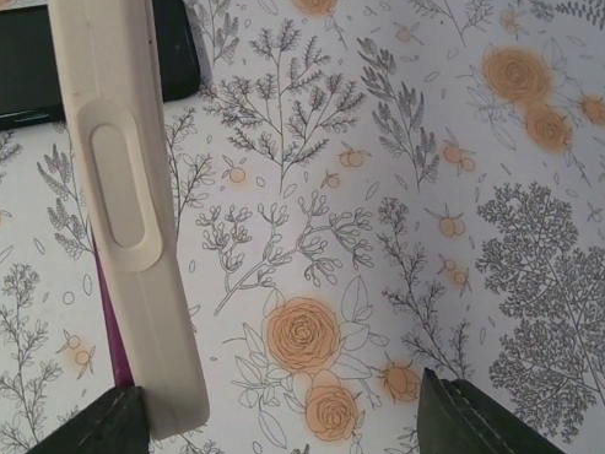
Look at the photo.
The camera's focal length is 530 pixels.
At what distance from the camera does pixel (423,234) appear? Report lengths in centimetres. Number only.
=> 30.1
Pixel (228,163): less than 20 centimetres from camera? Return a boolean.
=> false
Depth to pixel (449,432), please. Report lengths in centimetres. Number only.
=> 8.2
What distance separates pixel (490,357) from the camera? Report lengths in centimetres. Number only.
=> 28.3
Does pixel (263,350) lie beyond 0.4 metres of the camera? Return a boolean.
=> false
